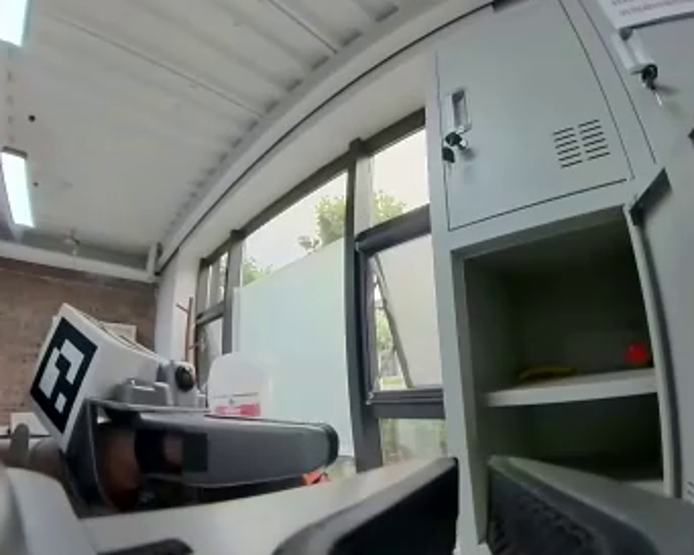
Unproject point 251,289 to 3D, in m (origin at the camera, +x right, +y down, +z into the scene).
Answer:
(-0.851, 0.099, 2.889)

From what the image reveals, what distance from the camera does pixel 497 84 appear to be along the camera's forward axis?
426mm

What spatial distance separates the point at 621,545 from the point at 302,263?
2297 mm

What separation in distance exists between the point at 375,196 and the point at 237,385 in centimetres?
122.8

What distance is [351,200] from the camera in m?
1.80

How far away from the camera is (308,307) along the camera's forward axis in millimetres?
2138

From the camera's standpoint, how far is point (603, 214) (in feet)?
0.93

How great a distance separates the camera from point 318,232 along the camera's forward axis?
2.21m

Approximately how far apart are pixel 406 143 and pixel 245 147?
1.24 meters

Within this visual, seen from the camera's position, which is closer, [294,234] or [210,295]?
[294,234]

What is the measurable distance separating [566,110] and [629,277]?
413mm

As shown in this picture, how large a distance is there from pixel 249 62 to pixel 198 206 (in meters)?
1.59

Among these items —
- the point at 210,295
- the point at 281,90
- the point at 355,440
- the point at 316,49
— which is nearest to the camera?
the point at 355,440

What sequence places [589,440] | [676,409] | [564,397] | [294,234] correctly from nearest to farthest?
[676,409]
[564,397]
[589,440]
[294,234]

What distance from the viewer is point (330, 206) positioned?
2161mm

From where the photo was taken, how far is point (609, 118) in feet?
0.92

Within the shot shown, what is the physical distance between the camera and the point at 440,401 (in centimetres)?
116.3

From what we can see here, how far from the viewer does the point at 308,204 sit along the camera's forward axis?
7.878 feet

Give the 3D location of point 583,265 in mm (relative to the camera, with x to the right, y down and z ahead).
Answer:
(439, -35, 468)

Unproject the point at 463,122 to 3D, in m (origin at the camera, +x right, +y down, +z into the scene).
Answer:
(0.172, -0.260, 0.461)

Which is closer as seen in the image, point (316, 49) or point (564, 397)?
point (564, 397)

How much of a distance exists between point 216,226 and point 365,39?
230.0 centimetres
